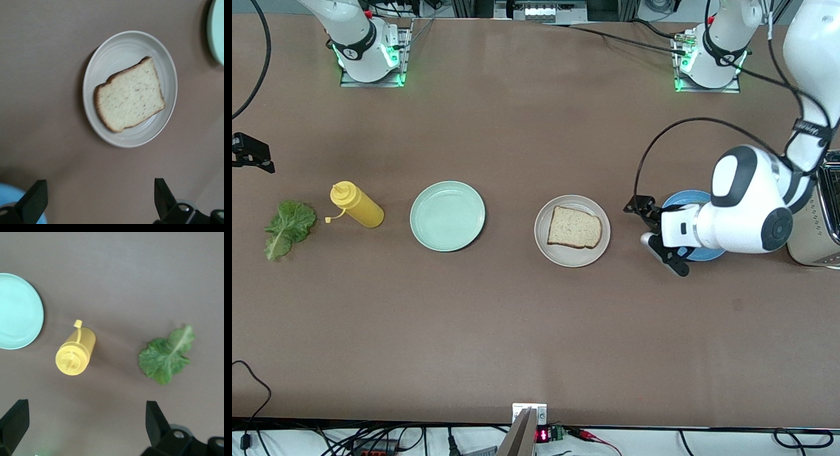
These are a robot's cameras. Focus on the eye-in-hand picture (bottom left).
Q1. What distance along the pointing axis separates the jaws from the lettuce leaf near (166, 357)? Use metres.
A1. 0.34 metres.

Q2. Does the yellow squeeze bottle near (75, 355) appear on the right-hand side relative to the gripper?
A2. No.

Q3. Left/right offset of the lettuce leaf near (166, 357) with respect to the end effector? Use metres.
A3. 0.18 metres right.

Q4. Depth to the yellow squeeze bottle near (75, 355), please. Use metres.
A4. 0.36 metres.

